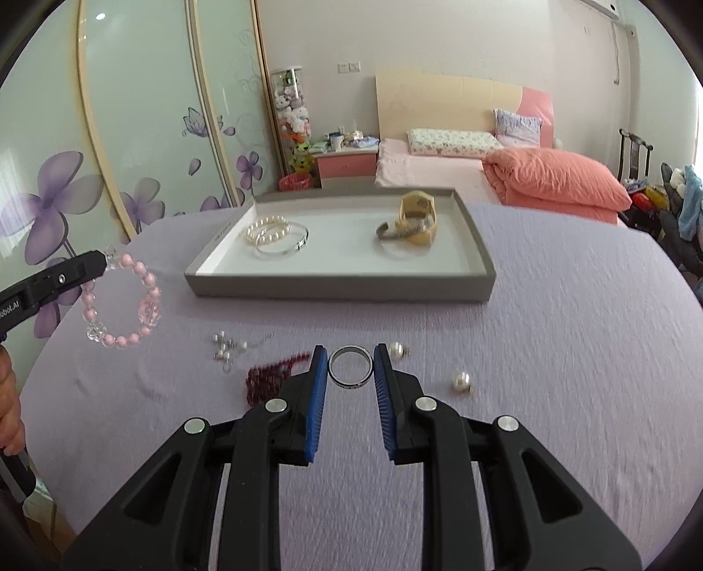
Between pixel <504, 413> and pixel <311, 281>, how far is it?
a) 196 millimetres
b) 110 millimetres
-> a
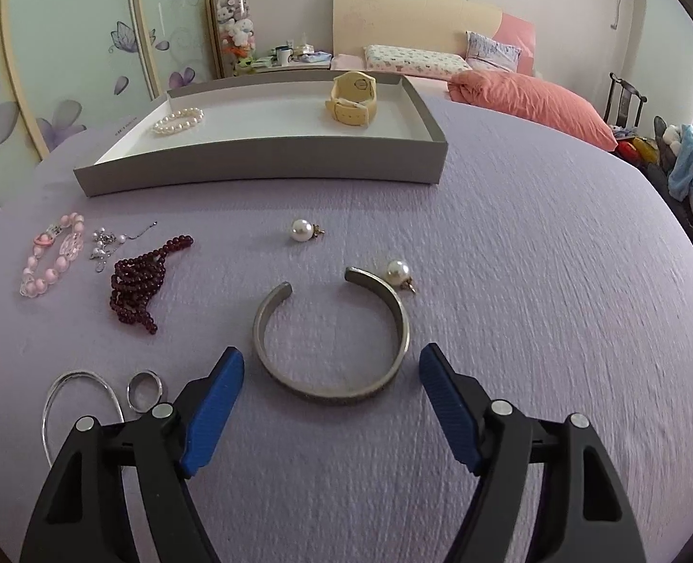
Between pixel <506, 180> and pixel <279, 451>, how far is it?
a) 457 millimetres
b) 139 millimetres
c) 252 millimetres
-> c
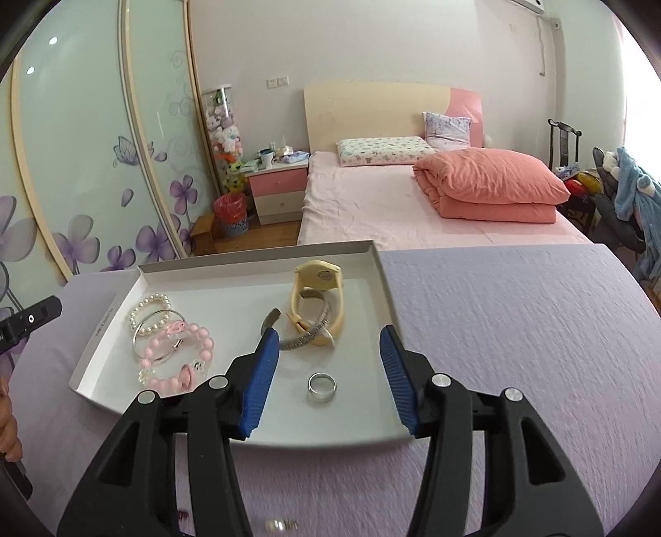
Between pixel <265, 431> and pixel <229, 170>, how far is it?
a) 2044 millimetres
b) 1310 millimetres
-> a
